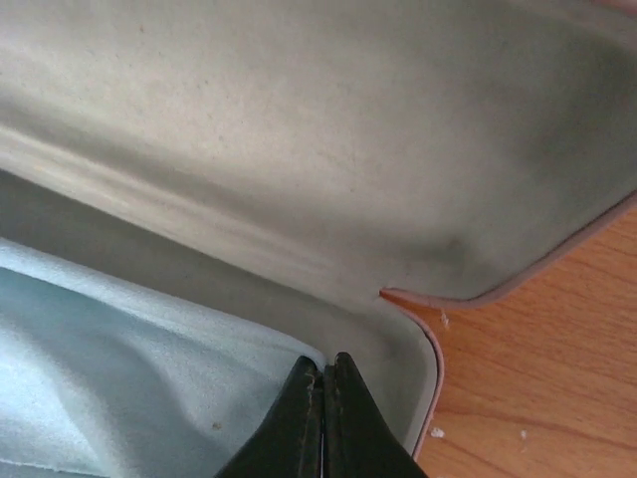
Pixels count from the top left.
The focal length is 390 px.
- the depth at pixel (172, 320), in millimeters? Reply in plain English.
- In camera coordinates, pixel (172, 320) has a depth of 97 millimeters.
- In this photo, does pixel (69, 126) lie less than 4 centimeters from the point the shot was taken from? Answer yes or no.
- no
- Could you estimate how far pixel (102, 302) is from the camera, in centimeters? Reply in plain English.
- The camera sees pixel (102, 302) at a depth of 9.9 centimeters.
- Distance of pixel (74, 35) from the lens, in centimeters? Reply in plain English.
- The camera is separated from pixel (74, 35) by 9.9 centimeters.
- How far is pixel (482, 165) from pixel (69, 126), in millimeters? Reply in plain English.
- Measured in 3D, the distance from pixel (482, 165) to pixel (69, 126) is 104 millimeters.
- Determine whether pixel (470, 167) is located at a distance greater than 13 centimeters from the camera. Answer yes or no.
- no
